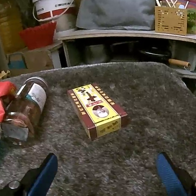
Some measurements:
Tell me how far into the scene point 51,29 sits, measured from the camera. Tell me briefly. The depth of point 51,29 is 75.9 centimetres.
Is point 33,34 less than 40 centimetres from the camera? No
Work out how far point 91,61 is from the camera's viewpoint. Tell me briefly. In camera coordinates, point 91,61 has a depth of 87.6 centimetres.
i need the depth for point 81,56
Tell me briefly. The estimated depth of point 81,56 from the camera is 89.8 centimetres.
Taking depth into account, what's the distance between point 51,29 and point 91,61? Tell me briefly. Point 91,61 lies at a distance from point 51,29 of about 30.1 centimetres.
ok so point 47,162 and point 130,30, which one is further away from the camera in this shot
Tell me briefly. Given point 47,162 and point 130,30, the farther one from the lens is point 130,30.
